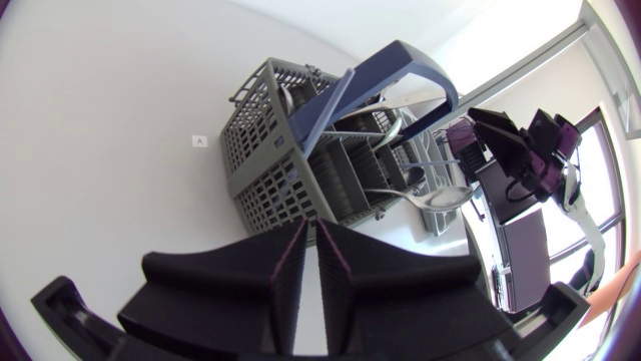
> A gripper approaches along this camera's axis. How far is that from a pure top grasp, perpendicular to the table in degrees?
50
